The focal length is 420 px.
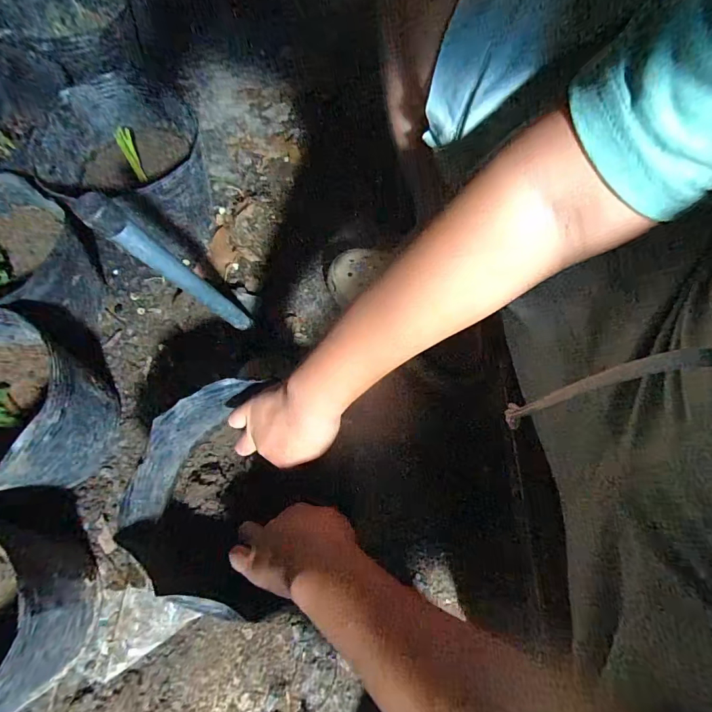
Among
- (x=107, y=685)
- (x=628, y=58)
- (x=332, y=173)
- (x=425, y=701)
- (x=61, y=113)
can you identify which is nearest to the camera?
(x=628, y=58)

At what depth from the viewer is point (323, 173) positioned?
694 millimetres

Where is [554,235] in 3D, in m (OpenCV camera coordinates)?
(0.100, -0.061, 0.213)

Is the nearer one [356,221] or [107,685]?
[107,685]

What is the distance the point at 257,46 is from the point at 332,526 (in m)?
0.831

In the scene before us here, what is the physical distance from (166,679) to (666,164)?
58.1 centimetres

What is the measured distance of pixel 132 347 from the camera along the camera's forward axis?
56.9 cm

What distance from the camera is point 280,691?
1.412 feet

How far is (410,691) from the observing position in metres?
0.198

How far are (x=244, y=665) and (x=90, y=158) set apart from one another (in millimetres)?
651

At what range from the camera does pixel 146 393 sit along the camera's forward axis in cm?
55.0

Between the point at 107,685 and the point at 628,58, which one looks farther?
the point at 107,685

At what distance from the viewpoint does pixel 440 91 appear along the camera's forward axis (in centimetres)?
24.9

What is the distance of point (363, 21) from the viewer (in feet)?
2.514

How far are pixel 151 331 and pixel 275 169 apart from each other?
0.327m

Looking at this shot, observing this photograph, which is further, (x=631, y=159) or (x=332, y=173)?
(x=332, y=173)

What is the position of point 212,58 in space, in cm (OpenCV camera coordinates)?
(-25.7, -53.3, 75.8)

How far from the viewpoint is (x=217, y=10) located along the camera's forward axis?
2.536 feet

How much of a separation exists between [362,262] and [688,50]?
436 mm

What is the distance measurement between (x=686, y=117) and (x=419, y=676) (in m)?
0.263

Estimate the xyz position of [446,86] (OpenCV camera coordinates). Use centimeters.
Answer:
(5.2, -15.6, 24.4)

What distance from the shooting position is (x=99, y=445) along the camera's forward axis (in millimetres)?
481

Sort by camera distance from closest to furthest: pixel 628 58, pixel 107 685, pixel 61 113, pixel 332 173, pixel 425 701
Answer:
1. pixel 628 58
2. pixel 425 701
3. pixel 107 685
4. pixel 61 113
5. pixel 332 173
